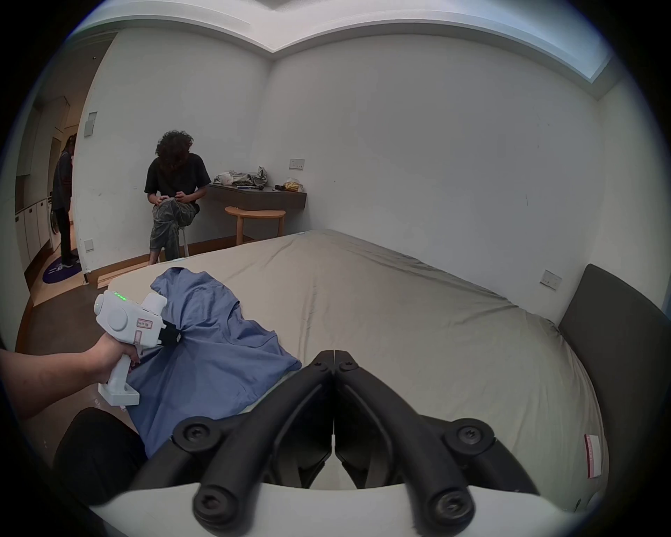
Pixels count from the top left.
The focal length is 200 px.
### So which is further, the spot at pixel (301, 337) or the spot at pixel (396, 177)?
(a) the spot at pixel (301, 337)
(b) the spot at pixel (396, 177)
b

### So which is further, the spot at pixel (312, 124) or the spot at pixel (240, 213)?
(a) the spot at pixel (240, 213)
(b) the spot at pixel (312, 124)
b

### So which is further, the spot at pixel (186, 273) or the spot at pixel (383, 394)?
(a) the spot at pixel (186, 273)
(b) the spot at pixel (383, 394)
a

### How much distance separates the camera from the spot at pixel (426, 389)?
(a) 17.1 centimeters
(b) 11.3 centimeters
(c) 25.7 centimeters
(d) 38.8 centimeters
d

